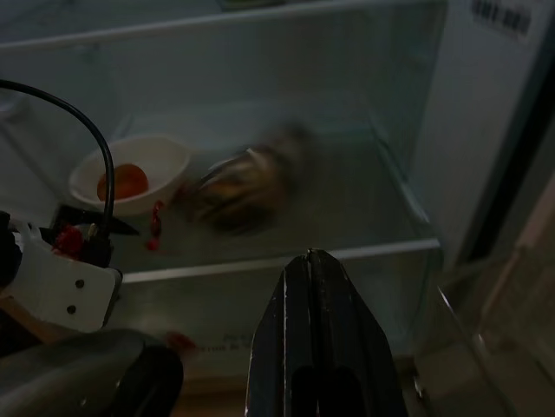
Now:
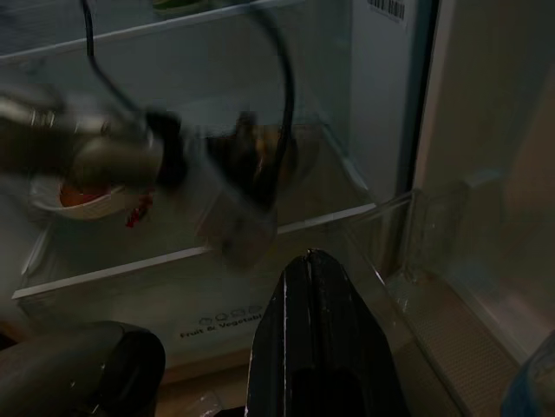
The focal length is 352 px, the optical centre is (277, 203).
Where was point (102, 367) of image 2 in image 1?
[117, 384]
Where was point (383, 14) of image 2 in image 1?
[494, 27]
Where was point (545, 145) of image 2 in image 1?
out of view
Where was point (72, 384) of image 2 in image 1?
[83, 402]
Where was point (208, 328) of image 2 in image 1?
[231, 347]
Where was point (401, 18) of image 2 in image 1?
[522, 33]
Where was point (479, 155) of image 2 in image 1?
out of view
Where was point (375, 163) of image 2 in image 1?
[444, 196]
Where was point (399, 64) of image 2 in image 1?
[506, 89]
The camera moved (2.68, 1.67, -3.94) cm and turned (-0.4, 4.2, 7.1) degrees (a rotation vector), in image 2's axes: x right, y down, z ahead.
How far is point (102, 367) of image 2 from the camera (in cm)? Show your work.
Same point in image 1: (117, 384)
Lens distortion: small
With the camera's turn undone = (117, 384) rotated by (0.4, -4.2, -7.1) degrees = (110, 408)
Disparity in y = 408 − 367 = 41 px
Pixels from centre = 408 − 203 = 205 px
Depth = (focal length × move down − pixels from centre × move ahead) / disparity = (352 × 1.67 − 205 × (-3.94)) / 41 = (587.84 − (-807.7)) / 41 = 1395.54 / 41 = 34.0 cm
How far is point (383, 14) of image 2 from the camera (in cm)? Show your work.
Same point in image 1: (494, 27)
Lens distortion: small
With the camera's turn undone = (494, 27) rotated by (0.4, -4.2, -7.1) degrees = (438, 8)
Disparity in x = 438 − 383 = 55 px
Pixels from centre = 438 − 277 = 161 px
Depth = (focal length × move right − pixels from centre × move ahead) / disparity = (352 × 2.68 − 161 × (-3.94)) / 55 = (943.36 − (-634.34)) / 55 = 1577.7 / 55 = 28.7 cm
